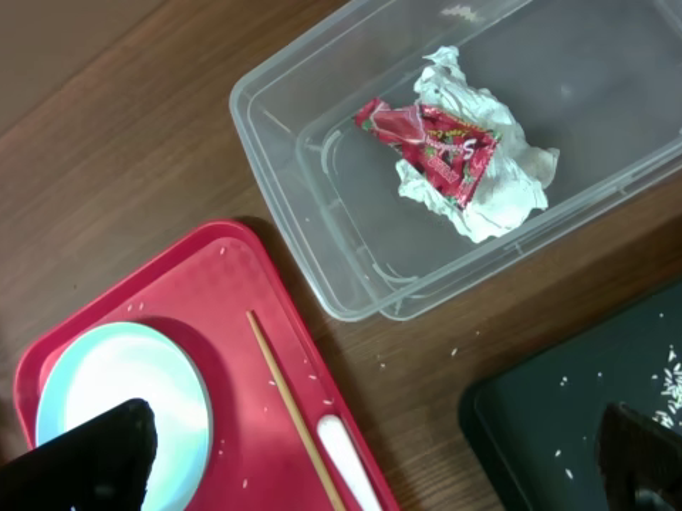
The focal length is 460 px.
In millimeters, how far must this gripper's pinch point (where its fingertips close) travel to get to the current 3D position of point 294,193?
265

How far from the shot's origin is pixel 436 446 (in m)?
0.345

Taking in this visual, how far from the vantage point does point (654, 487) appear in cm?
7.3

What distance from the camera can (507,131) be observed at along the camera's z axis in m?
0.321

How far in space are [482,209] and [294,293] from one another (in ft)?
0.563

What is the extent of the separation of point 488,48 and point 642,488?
36.2 cm

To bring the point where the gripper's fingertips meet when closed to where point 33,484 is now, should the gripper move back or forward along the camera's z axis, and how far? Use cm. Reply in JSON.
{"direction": "back", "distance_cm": 2.9}

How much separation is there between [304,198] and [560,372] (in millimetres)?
234

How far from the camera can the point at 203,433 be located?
40.6 centimetres

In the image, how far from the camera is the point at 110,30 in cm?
50.5

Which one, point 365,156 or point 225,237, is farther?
point 225,237

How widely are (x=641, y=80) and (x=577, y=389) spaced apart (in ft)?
0.763

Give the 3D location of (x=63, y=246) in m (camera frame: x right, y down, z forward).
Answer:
(-0.282, -0.010, 0.489)

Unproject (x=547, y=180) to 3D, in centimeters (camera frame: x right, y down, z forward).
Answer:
(15.0, -5.4, 32.4)

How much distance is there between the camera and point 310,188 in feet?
1.295

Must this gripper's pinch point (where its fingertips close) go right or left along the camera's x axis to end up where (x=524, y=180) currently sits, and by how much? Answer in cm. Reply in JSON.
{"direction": "right", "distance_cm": 11.7}

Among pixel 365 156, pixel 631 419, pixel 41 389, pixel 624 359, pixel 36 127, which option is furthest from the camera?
pixel 36 127

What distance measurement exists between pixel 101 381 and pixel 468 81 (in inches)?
16.72

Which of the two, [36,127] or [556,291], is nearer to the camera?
[556,291]

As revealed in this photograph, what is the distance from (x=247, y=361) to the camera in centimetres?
40.2

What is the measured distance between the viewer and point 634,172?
23.2cm

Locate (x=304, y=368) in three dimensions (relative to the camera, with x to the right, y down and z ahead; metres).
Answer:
(-0.029, 0.093, 0.384)

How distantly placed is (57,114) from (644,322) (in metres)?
0.591

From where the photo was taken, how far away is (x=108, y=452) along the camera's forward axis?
0.270 ft

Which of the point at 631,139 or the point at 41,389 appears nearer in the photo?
the point at 631,139

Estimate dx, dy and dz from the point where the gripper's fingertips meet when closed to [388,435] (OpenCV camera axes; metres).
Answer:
(0.031, 0.106, 0.263)

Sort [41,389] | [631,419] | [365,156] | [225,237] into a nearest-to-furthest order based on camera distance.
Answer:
[631,419] → [365,156] → [225,237] → [41,389]
